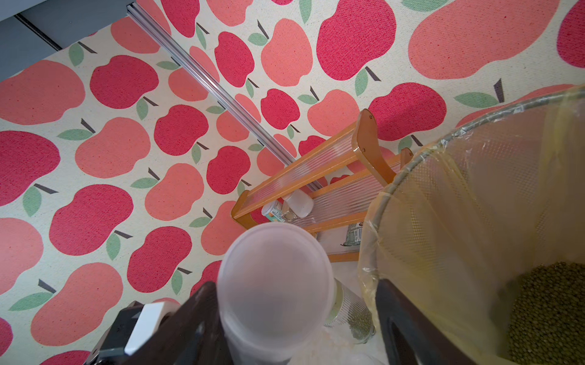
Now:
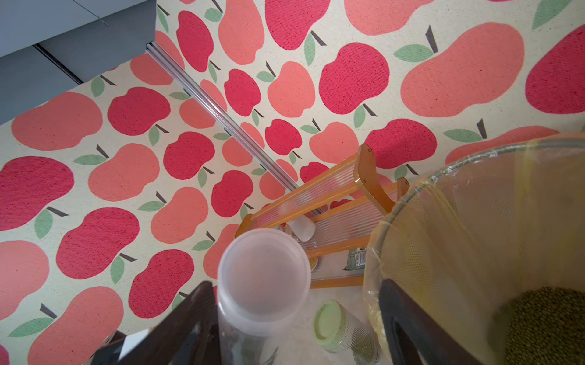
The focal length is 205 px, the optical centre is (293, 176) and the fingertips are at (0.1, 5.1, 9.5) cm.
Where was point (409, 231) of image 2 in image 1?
[412, 202]
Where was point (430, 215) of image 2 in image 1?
[436, 185]
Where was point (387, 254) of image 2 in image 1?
[386, 227]
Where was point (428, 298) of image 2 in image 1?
[430, 274]
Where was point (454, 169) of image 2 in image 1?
[468, 131]
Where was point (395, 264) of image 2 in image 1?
[394, 239]
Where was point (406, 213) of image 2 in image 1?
[409, 183]
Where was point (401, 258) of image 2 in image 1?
[401, 233]
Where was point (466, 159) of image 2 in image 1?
[484, 118]
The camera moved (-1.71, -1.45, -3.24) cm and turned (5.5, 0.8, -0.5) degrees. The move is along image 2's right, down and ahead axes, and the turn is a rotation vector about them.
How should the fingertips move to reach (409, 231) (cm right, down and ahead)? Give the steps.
Match in image 1: (412, 202)
Lens distortion: small
Without the rotation = (412, 202) rotated by (-5.5, -0.8, 0.5) degrees = (410, 223)
Shift in y = 223 - 231 = -8 px, too small to triangulate
Depth by eye ≈ 27.8 cm
Right of the camera ≈ 15.7 cm
Down from the camera ≈ 7.0 cm
Offset = (right, down, depth) - fingertips = (15.7, 7.0, 27.8) - (0.1, 5.1, 9.5) = (15.6, 1.9, 18.3) cm
If I closed now, would that point be between the fingertips? no
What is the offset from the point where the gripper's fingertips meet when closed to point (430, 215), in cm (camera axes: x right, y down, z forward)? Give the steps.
Match in image 1: (436, 185)
Lens distortion: small
Without the rotation = (436, 185) rotated by (-5.5, -0.8, 0.5) degrees = (433, 206)
Shift in y = 206 - 215 = -9 px, too small to triangulate
Depth by eye ≈ 27.9 cm
Right of the camera ≈ 18.6 cm
Down from the camera ≈ 5.0 cm
Offset = (right, down, depth) - fingertips = (18.6, 5.0, 27.9) - (0.1, 5.1, 9.5) = (18.5, -0.1, 18.4) cm
If I closed now, would that point be between the fingertips? no
